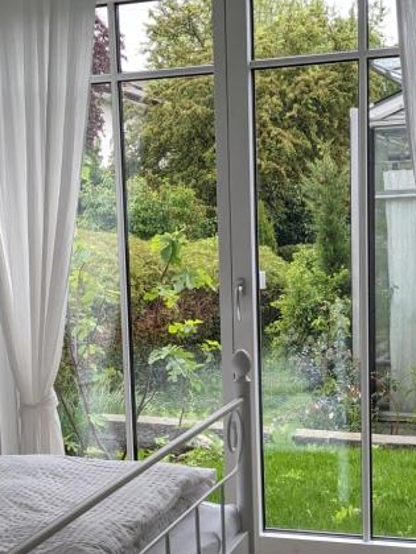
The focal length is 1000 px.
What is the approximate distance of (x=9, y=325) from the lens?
3630 mm

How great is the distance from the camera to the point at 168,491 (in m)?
2.39

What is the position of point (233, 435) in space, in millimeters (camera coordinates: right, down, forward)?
(72, 450, 2800)

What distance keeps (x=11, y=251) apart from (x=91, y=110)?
0.62 meters

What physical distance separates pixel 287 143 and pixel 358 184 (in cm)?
29

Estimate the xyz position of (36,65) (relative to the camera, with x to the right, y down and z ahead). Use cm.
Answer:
(-61, -75, 357)

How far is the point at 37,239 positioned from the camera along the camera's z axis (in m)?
3.59

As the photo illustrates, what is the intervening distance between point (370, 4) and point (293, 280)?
967 millimetres

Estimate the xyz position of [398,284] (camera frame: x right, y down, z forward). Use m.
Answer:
(0.66, 0.03, 3.51)

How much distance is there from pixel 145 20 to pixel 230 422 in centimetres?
166

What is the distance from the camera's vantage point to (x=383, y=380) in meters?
3.54

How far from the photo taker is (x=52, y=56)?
3.54m

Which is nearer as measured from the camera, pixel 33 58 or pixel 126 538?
pixel 126 538

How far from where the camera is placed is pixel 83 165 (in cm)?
380

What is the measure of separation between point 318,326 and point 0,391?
1.24 metres

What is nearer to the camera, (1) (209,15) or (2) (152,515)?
(2) (152,515)

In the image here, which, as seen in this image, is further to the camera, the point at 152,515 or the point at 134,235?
the point at 134,235

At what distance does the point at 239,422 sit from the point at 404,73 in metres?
1.26

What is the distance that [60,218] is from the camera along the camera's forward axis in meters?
3.56

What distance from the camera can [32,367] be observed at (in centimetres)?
364

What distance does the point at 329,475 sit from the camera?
3625 millimetres
